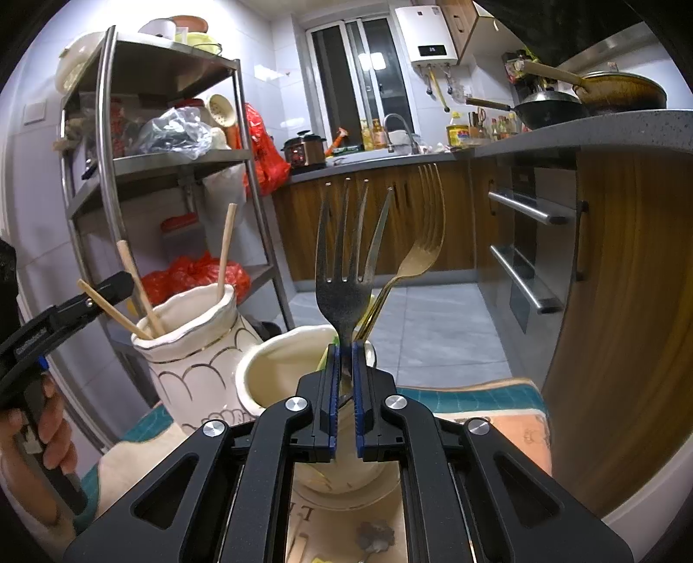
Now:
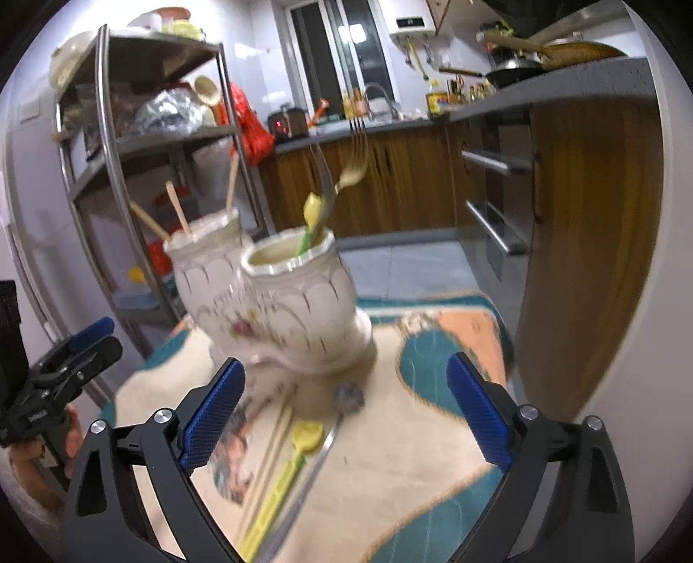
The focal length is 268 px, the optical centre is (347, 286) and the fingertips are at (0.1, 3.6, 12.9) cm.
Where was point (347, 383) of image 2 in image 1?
[375, 522]
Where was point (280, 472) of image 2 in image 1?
out of view
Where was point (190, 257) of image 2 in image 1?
[165, 359]
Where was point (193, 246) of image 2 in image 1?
[168, 347]
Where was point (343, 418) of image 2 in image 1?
[371, 556]
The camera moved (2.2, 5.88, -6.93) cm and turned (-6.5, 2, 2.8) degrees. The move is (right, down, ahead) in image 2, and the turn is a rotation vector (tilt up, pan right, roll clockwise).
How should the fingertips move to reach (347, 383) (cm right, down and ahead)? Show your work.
Match in image 1: (375, 522)
Lens distortion: too large to triangulate
Depth ≈ 21.5 cm
Right of the camera ≈ 0.0 cm
Down from the camera ≈ 8.2 cm
From the fingertips = (right, down, depth) - fingertips = (0.0, 8.2, 21.5) - (0.1, 3.6, 12.9) = (-0.1, 4.6, 8.6) cm
Between the fingers? no
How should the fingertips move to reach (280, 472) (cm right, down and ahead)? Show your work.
Match in image 1: out of view, so can't triangulate
Depth ≈ 15.8 cm
Right of the camera ≈ -4.9 cm
Down from the camera ≈ 13.8 cm
From the fingertips = (right, down, depth) - fingertips = (-4.9, 13.8, 15.8) - (0.1, 3.6, 12.9) = (-5.0, 10.2, 2.9) cm
Between the fingers? no
